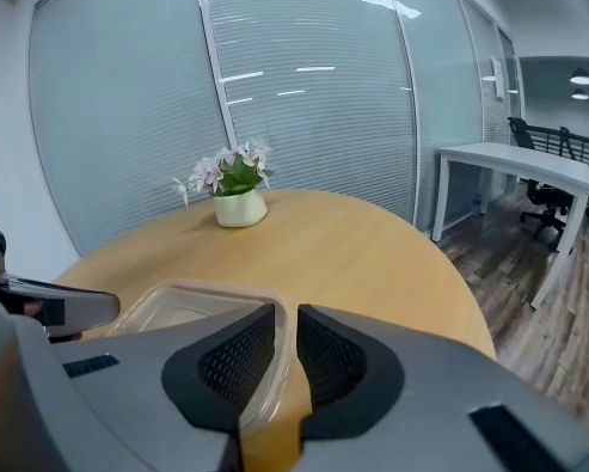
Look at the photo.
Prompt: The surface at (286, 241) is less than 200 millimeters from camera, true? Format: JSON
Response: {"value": false}

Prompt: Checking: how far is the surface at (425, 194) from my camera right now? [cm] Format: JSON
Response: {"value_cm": 112.6}

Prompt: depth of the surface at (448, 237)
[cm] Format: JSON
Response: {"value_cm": 129.9}

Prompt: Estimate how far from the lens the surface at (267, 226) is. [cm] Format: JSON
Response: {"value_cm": 39.7}

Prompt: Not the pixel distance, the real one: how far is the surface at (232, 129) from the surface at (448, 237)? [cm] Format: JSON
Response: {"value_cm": 177.2}

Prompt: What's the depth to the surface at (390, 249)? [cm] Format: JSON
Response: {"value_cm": 25.8}

